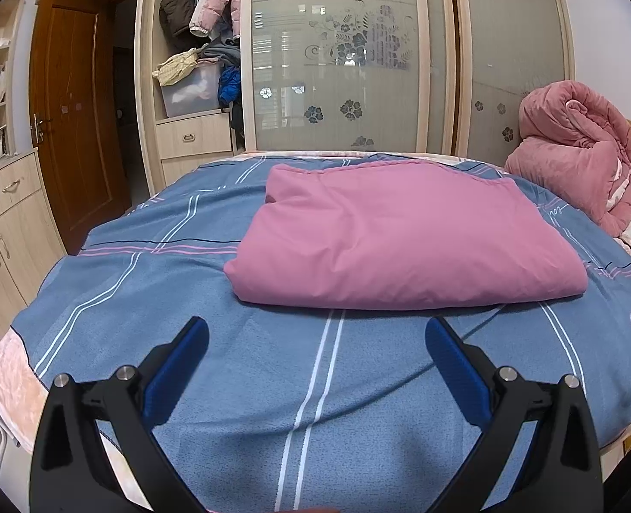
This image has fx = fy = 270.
[INFO] pixel (240, 57) depth (centimeters): 86.9
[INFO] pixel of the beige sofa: No beige sofa in this image.
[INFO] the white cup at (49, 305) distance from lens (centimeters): Not visible.
[INFO] bed position in the image: (100, 313)
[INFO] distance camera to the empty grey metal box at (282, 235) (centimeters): Not in the image.
[INFO] pixel (261, 114) observed depth (centimeters): 102.3
[INFO] pixel of the plastic storage box: (190, 89)
[INFO] wardrobe (x, y): (358, 55)
